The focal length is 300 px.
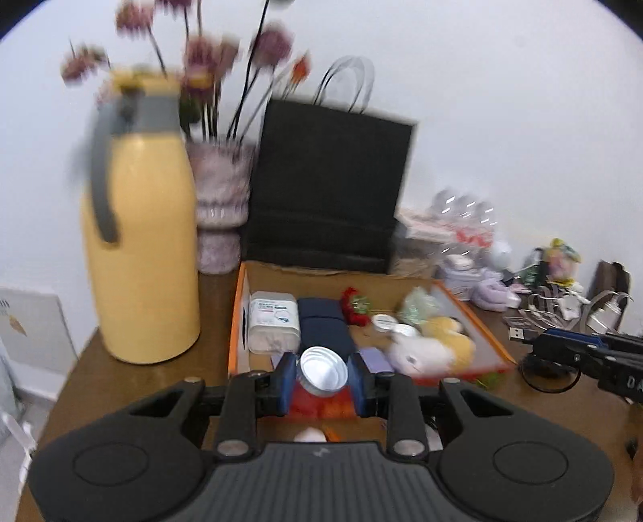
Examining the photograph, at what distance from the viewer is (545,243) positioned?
73.1 centimetres

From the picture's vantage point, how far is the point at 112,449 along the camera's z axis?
49 millimetres

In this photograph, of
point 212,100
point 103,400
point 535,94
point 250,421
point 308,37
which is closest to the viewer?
point 250,421

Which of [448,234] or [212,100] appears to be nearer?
[212,100]

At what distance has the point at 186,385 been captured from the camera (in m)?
0.090

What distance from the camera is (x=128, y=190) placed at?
0.212m

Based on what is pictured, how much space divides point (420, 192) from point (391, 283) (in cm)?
26.7

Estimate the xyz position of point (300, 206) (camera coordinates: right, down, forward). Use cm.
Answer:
(-3.6, -14.0, 48.7)

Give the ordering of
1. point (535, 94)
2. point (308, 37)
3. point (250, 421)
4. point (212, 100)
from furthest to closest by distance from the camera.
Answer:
point (535, 94)
point (308, 37)
point (212, 100)
point (250, 421)

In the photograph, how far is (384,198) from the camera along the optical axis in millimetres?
492

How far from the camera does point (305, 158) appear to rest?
0.448m

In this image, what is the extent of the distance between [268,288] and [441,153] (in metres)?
0.470

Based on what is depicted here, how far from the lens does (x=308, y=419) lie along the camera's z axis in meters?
0.274

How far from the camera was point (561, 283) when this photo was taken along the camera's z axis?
0.758 m

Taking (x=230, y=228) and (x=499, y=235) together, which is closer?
(x=230, y=228)

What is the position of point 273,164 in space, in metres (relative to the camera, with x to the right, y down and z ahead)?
(-0.079, -0.201, 0.446)

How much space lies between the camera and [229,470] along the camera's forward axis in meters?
0.051

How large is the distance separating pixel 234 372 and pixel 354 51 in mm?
583

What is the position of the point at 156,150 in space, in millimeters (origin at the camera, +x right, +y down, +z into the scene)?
(-154, -129, 224)

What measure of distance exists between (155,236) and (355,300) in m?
0.291

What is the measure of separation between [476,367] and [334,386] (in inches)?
11.95

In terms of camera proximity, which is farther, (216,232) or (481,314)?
(481,314)

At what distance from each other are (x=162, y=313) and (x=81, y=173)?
483mm
